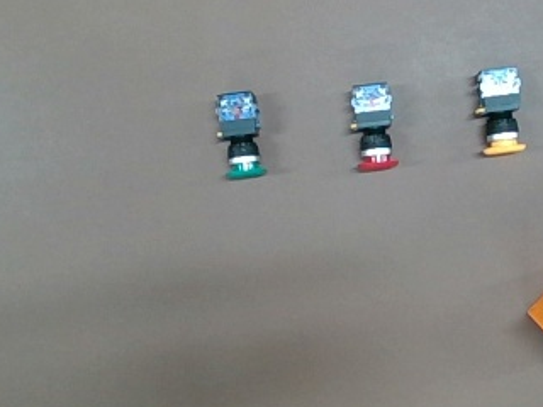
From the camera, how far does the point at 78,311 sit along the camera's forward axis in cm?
68.5

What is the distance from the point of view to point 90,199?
67.3 centimetres

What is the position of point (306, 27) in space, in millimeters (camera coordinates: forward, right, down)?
(623, 34, -165)

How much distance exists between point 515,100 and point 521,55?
0.053 metres

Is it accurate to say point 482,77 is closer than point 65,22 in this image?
Yes

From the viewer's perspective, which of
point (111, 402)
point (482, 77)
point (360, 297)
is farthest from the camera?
point (111, 402)

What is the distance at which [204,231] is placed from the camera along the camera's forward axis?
2.158 ft

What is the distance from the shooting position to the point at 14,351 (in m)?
0.699

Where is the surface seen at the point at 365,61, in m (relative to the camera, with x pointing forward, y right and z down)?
(0.617, 0.090, -0.134)

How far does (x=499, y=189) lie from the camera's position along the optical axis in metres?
0.608

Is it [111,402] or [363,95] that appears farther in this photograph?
[111,402]

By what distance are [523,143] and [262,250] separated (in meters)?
0.272

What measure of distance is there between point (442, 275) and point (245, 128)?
23.5 cm

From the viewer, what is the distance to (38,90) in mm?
670

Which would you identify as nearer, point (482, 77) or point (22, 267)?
point (482, 77)

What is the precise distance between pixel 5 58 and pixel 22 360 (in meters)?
0.303

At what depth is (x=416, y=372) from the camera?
63.7 centimetres

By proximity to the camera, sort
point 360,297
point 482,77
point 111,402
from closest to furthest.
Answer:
1. point 482,77
2. point 360,297
3. point 111,402

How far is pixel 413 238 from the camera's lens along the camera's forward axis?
2.054ft

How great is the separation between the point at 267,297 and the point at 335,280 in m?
0.070

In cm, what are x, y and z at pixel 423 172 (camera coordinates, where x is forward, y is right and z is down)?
(61.8, 14.6, -3.0)

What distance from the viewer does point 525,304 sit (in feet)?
2.014

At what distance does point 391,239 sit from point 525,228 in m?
0.129
